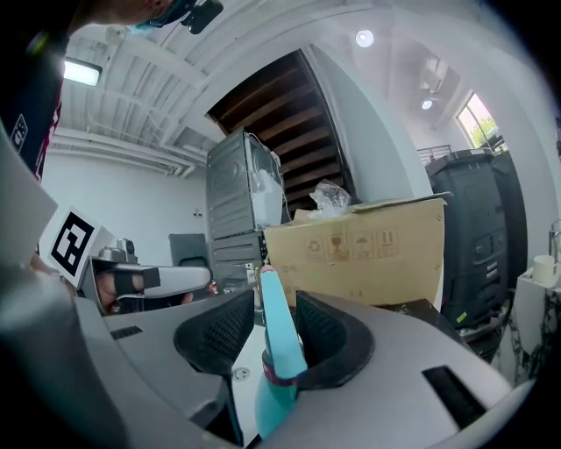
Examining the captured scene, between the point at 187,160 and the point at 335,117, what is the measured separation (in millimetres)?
3593

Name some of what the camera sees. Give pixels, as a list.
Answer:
- spray bottle (279, 346)

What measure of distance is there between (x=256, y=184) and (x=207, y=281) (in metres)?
1.42

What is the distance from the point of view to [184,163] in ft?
9.29

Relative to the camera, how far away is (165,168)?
2.77 metres

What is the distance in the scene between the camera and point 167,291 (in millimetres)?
109

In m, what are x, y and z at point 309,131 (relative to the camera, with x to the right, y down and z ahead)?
(0.652, -1.959, 2.433)

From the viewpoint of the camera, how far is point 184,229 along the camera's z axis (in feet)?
10.44

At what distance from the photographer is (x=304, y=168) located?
307.4 cm

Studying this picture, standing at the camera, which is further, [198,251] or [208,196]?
[198,251]

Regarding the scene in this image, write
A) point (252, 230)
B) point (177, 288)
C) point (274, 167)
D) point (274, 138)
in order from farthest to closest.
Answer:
point (274, 138) > point (274, 167) > point (252, 230) > point (177, 288)

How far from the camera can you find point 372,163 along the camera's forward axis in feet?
4.18

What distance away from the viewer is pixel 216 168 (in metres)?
1.64

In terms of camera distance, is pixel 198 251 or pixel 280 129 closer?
pixel 280 129

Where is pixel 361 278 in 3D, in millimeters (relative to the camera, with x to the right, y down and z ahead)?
(336, 224, 465)

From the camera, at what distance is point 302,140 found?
2.51 meters

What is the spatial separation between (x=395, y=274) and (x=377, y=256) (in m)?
0.10

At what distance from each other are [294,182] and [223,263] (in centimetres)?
263.1
